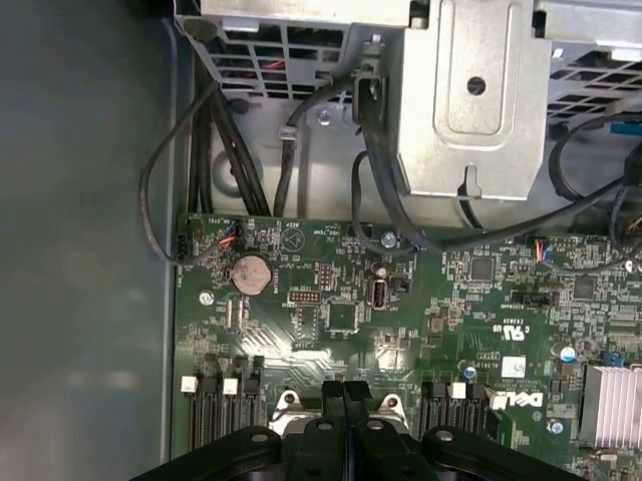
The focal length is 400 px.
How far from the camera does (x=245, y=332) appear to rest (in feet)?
0.703

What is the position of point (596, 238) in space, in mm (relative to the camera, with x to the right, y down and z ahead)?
(154, -4, 218)

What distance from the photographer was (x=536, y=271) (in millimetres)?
218

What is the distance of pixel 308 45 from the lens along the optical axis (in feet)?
0.483

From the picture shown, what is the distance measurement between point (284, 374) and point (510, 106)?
0.546ft

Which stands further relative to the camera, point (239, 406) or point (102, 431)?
point (239, 406)

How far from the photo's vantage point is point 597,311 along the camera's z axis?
0.724ft

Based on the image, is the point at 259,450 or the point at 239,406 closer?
the point at 259,450

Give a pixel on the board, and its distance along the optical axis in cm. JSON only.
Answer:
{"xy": [451, 301], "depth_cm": 21.8}

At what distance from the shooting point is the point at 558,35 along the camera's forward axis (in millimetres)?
131

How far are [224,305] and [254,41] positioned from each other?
0.130m

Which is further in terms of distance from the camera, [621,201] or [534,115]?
[621,201]

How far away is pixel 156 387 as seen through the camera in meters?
0.200

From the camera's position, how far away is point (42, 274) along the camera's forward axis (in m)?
0.108

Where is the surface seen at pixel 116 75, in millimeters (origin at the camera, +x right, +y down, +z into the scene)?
(-74, -62, 144)

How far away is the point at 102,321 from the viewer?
0.142m

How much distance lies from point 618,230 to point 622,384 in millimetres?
83

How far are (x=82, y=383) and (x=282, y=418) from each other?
11.0 centimetres
